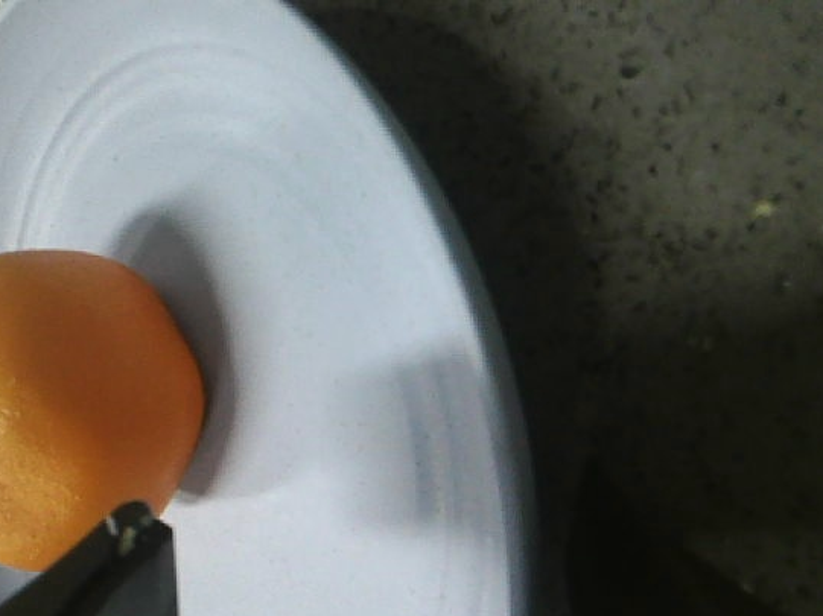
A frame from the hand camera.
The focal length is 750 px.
> Is the plate at <193, 140> to the left or right of the orange at <58, 402> in the image?
right
> Assuming the plate at <193, 140> stays put, should the orange at <58, 402> be carried down or up in the picture to reach it?
up
> Does a forward translation of 6 cm leave the gripper's fingertips short of the point level with the orange at <58, 402>?
no
